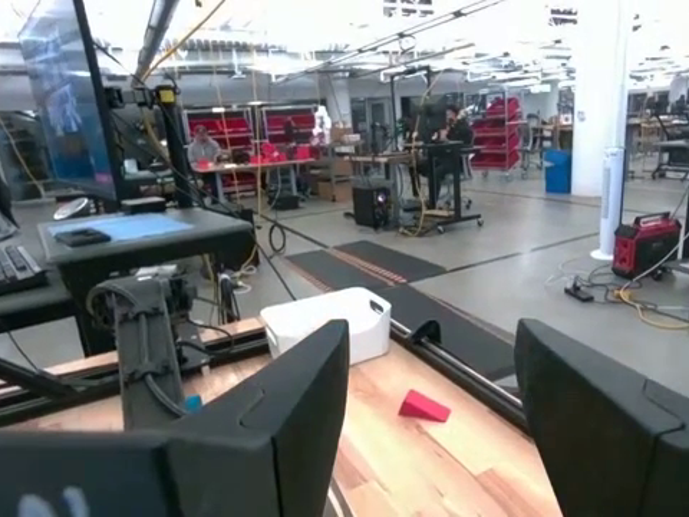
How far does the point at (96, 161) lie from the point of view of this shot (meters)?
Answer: About 1.022 m.
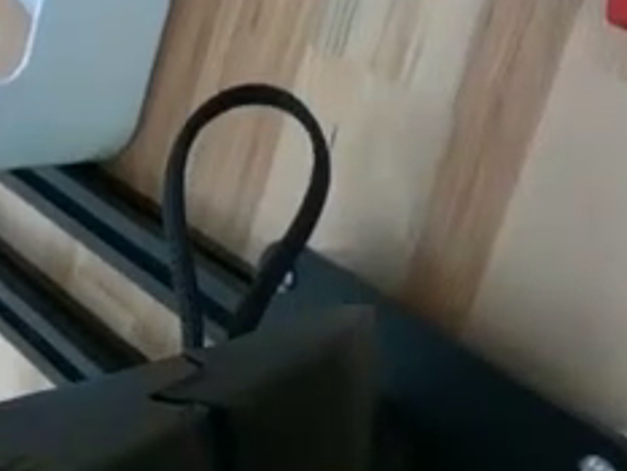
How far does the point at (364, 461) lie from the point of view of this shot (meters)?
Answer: About 0.098 m.
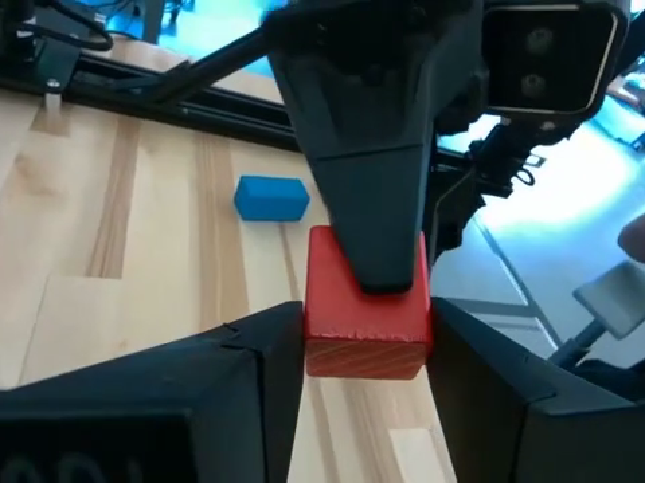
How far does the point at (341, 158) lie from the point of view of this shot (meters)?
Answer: About 0.104 m.
